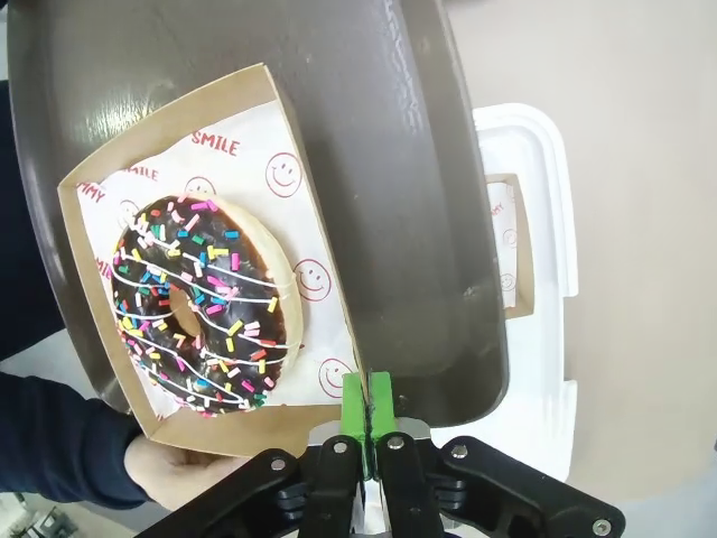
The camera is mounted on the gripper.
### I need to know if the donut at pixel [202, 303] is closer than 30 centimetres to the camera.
yes

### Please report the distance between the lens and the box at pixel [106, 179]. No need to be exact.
16 centimetres

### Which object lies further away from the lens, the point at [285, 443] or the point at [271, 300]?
the point at [285, 443]

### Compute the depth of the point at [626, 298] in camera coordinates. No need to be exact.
35 centimetres

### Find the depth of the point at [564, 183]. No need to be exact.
31 centimetres

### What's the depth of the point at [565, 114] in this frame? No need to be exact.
32 centimetres

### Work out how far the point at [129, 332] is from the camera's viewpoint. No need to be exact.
16 centimetres

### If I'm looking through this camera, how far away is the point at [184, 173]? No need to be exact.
15 centimetres

